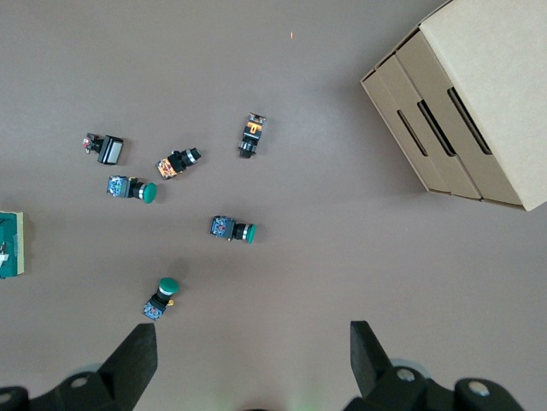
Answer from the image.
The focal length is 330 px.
Prompt: Before grasping the cardboard box at (458, 93), what lateral and vertical alignment move is needed? [millimeters]
Response: right by 213; up by 160

Prompt: Please tell me the depth of the cardboard box at (458, 93) as seen from the camera. [millimeters]
Response: 359

